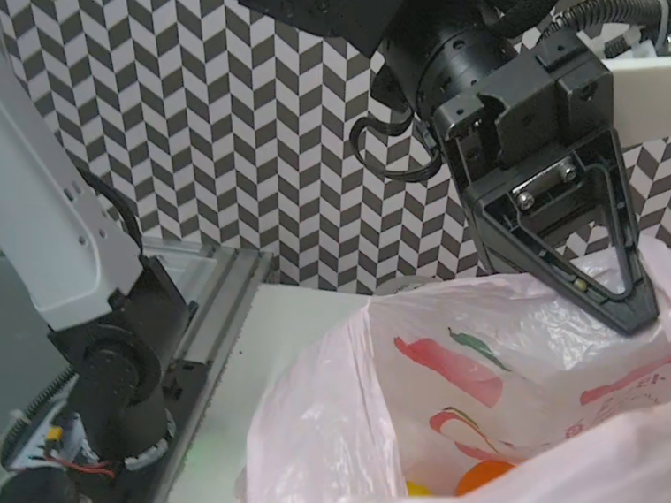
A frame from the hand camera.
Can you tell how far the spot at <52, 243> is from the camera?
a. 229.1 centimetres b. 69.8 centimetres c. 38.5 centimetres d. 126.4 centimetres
c
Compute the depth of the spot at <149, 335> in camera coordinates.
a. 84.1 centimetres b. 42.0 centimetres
b
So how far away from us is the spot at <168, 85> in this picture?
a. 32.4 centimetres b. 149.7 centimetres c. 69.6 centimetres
c
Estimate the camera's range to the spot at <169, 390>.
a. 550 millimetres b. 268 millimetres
a
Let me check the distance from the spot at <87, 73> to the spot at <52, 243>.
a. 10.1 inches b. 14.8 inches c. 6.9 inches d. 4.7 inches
b
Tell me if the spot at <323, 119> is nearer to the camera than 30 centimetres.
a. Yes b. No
b
